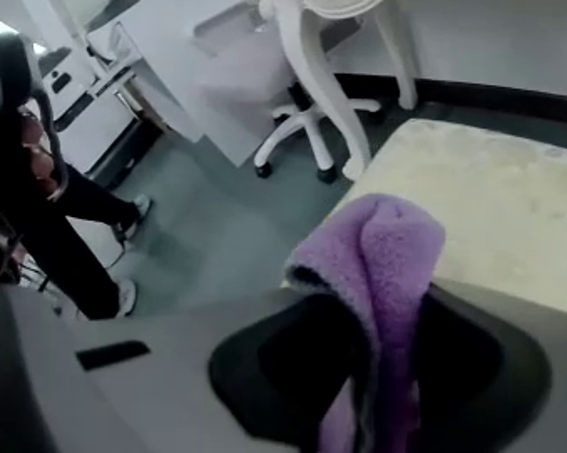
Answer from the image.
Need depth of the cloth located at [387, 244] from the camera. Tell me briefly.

Estimated at 9.6cm.

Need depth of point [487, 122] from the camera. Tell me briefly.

Estimated at 57.3cm.

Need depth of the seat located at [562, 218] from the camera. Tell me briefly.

Estimated at 10.4cm.

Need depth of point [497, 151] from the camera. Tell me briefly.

Estimated at 15.3cm.

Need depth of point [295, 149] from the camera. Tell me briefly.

Estimated at 102.9cm.

